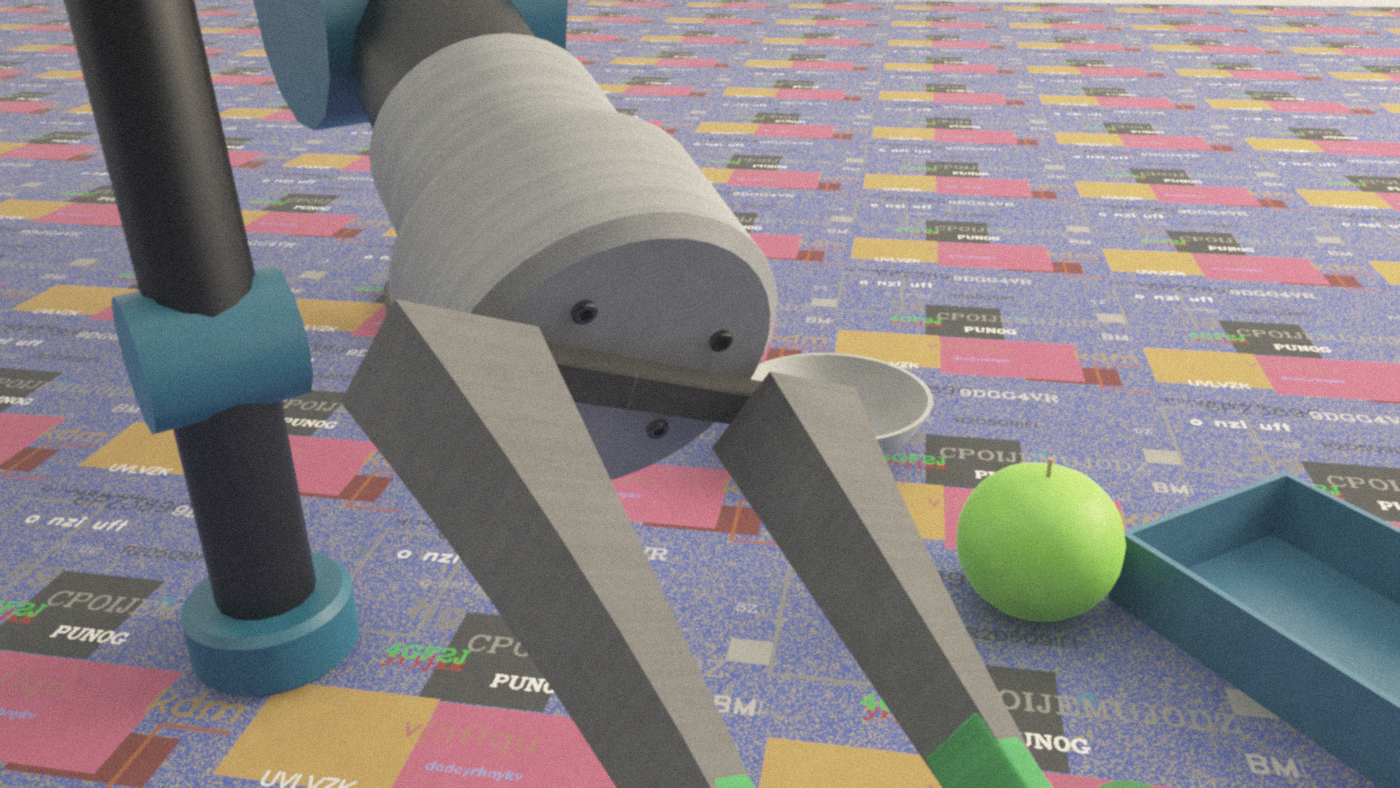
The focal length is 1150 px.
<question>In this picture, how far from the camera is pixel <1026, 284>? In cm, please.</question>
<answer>103.1 cm</answer>
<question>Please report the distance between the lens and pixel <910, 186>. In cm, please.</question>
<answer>131.3 cm</answer>
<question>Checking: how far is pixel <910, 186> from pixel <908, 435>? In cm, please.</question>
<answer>66.3 cm</answer>
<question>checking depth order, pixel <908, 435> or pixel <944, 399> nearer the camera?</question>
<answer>pixel <908, 435></answer>
